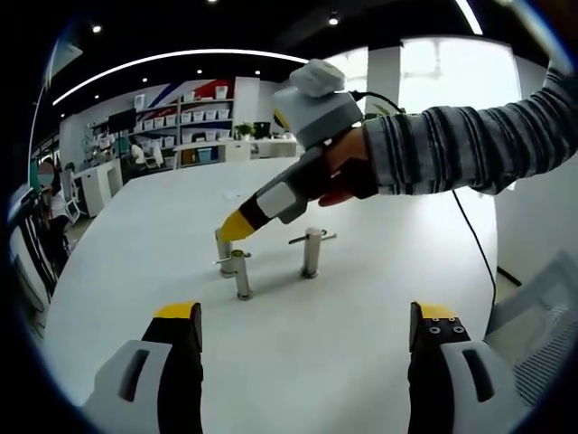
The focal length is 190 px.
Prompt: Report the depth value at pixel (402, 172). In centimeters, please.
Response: The camera is 14.1 centimeters from pixel (402, 172).

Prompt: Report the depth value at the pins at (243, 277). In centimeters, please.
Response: The camera is 19.0 centimeters from the pins at (243, 277).

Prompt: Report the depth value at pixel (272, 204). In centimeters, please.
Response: The camera is 16.8 centimeters from pixel (272, 204).

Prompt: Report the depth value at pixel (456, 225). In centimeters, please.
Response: The camera is 43.9 centimeters from pixel (456, 225).

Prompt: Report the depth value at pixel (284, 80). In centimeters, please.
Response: The camera is 468.1 centimeters from pixel (284, 80).

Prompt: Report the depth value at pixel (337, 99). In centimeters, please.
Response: The camera is 13.7 centimeters from pixel (337, 99).

